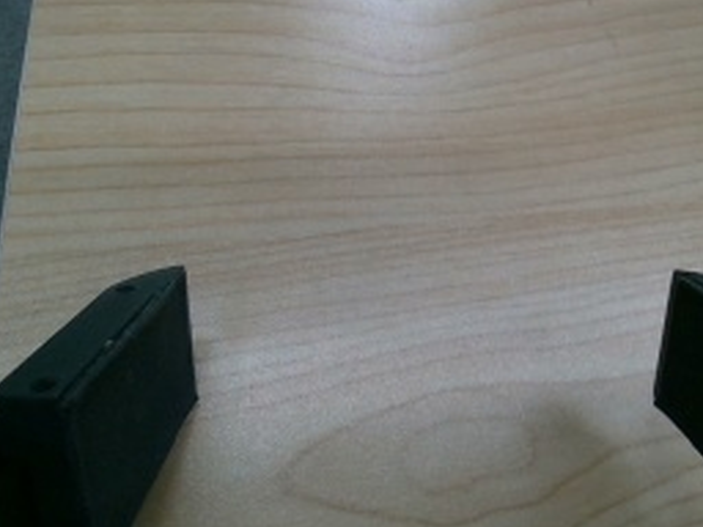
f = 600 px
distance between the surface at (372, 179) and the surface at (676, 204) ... 7.2 centimetres
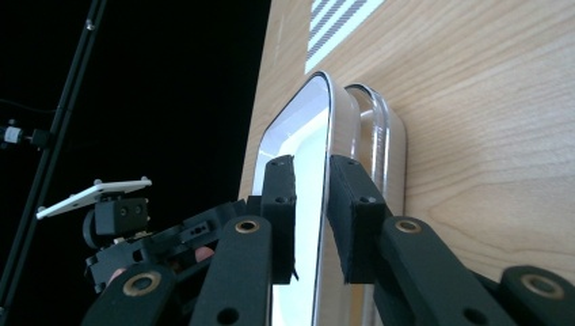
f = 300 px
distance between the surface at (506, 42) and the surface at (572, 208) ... 6.3 centimetres
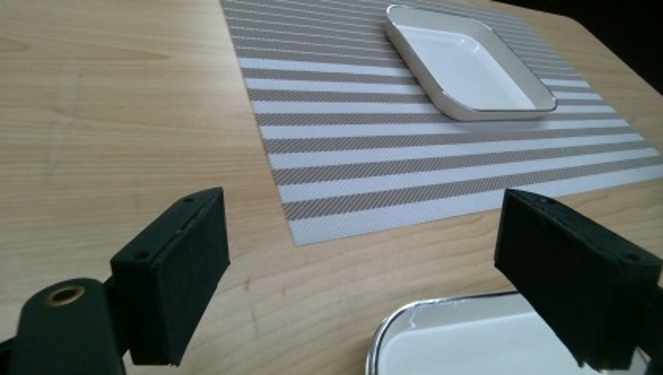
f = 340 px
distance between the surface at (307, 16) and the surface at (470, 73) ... 17.1 centimetres
